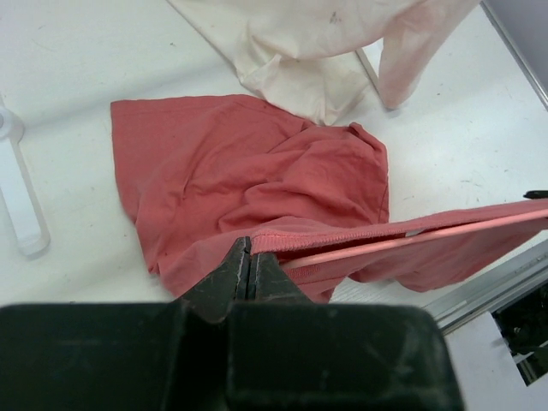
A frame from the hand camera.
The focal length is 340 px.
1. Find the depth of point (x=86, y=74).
The depth is 500 mm.
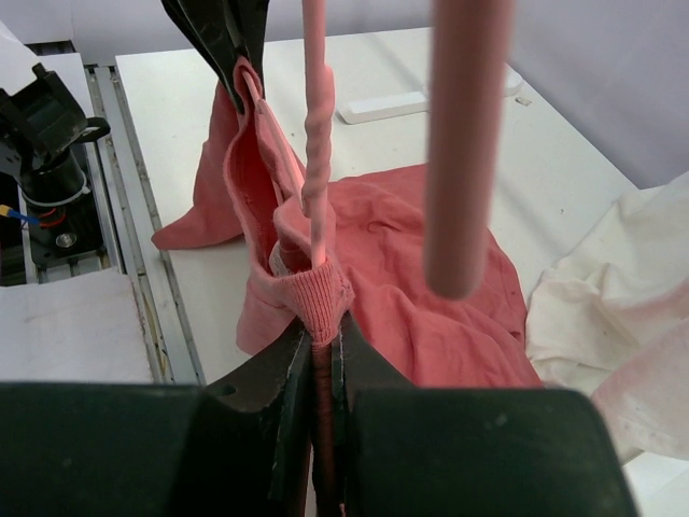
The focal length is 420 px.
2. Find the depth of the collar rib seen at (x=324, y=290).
The depth is 109 mm.
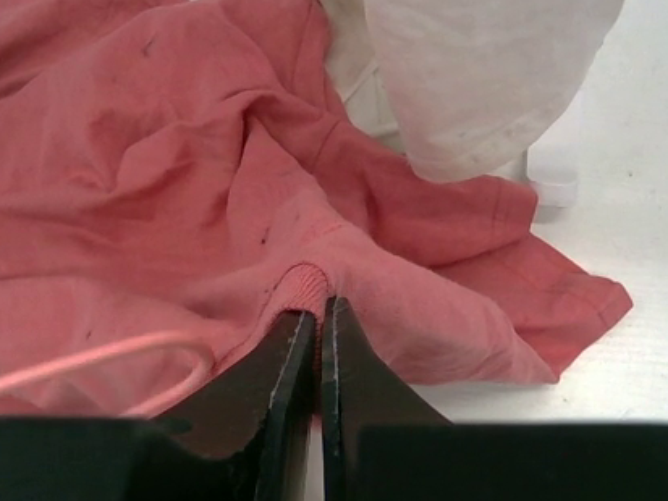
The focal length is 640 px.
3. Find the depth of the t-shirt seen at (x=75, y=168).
The depth is 359 mm.
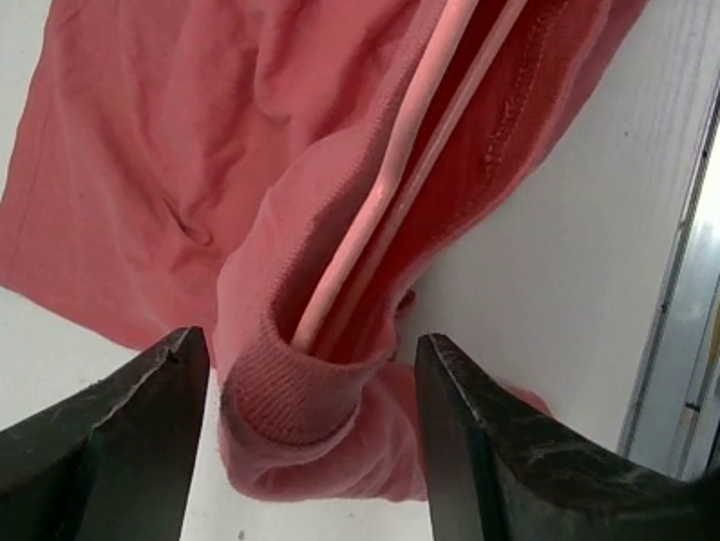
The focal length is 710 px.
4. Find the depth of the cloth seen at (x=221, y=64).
The depth is 403 mm.
